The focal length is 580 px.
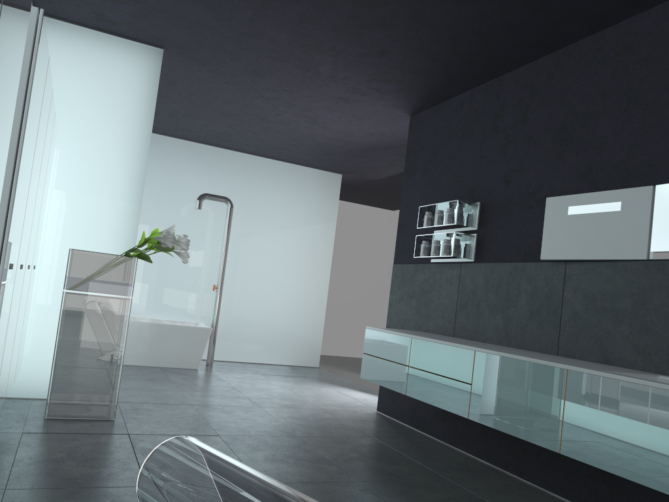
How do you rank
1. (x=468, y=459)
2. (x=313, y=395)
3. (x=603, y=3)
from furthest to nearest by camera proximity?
1. (x=313, y=395)
2. (x=468, y=459)
3. (x=603, y=3)

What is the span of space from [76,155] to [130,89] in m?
0.90

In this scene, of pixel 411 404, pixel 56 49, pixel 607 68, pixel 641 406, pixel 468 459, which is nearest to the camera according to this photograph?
pixel 641 406

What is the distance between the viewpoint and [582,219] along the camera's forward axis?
458 cm

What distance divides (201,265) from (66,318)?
201 inches

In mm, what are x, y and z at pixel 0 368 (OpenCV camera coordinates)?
(-1924, 606, 3335)

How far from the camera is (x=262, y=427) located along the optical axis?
18.6ft

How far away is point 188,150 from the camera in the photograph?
10.1m

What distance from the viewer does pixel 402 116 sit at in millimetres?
7504

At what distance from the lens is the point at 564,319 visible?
15.4ft

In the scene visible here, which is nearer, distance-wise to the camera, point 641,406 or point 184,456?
point 184,456

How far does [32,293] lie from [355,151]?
18.8 ft

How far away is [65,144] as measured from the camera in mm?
5828

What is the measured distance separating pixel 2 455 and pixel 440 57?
497 centimetres

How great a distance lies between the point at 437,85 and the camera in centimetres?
635

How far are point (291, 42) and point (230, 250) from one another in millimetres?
5274

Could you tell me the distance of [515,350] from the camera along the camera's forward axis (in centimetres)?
476

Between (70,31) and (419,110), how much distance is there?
13.1 feet

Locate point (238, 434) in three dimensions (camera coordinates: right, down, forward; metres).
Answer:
(-0.87, 1.56, 5.29)

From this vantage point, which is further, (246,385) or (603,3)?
(246,385)

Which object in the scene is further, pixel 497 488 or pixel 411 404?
pixel 411 404

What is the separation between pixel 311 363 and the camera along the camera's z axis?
11.0 metres

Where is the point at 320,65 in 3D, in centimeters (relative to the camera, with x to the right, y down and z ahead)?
(-15, -212, 618)
